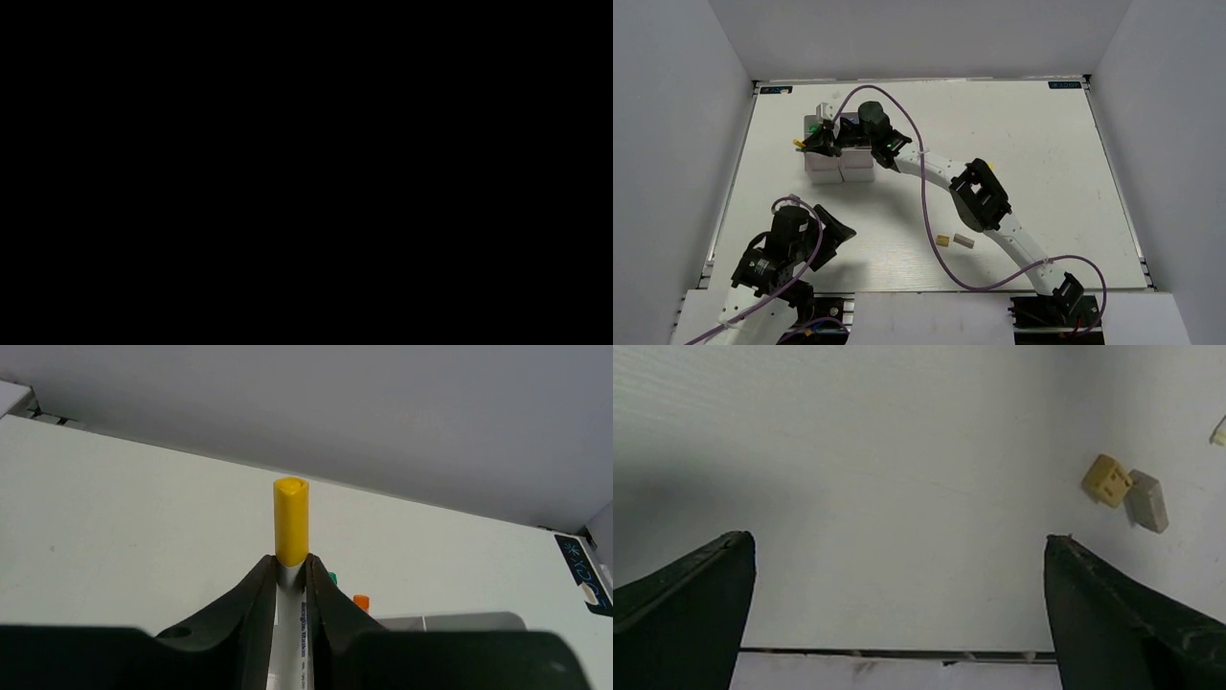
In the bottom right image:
Would moving the gripper 200 millimeters in its pointing direction leave it still before the grey eraser at column 1148, row 500?
A: Yes
B: No
Answer: B: No
how far ahead along the gripper direction is the tan eraser at column 1105, row 478
A: 269 millimeters
B: 498 millimeters
C: 145 millimeters
Answer: C: 145 millimeters
How far does the tan eraser at column 1105, row 478 sit to either side of the jaws?
A: right: 117 millimeters
B: left: 117 millimeters
Answer: A: right: 117 millimeters
Left or right of the claw is the grey eraser at column 1148, row 500?
A: right
B: left
Answer: A: right
